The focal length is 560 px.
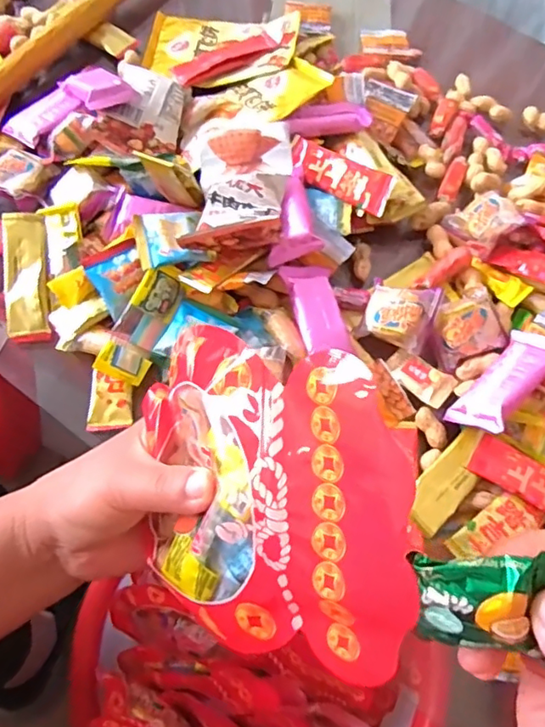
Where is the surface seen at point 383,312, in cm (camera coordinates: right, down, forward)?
(8.6, -3.9, 43.7)

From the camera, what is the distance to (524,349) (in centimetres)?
42.0

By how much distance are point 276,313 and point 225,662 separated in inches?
13.54

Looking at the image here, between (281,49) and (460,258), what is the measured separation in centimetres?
26.7

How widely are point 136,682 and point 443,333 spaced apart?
446mm

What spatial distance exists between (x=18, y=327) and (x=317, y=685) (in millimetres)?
438

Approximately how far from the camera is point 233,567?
0.252 meters

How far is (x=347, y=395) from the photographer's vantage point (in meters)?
0.208

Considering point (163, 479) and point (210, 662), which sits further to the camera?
point (210, 662)

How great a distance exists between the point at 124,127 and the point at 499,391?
37.4 centimetres

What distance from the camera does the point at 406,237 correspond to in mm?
532

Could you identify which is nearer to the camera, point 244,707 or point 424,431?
point 424,431

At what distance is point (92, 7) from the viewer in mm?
547

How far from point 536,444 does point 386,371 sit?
12.0 centimetres

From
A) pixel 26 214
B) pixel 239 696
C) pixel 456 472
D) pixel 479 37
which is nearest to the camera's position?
pixel 456 472

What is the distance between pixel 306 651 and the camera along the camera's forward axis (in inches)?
21.77

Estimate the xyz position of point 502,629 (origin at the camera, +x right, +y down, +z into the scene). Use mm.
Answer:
(74, 85, 180)

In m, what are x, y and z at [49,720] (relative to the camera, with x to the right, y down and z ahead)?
(-0.288, 0.461, 0.724)

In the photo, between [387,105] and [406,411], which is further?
[387,105]

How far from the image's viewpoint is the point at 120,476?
0.276 metres

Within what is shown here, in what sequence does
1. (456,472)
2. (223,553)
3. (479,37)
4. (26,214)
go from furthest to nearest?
(479,37)
(26,214)
(456,472)
(223,553)

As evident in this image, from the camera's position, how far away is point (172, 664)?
54.7cm

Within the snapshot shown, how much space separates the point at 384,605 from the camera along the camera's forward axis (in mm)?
209
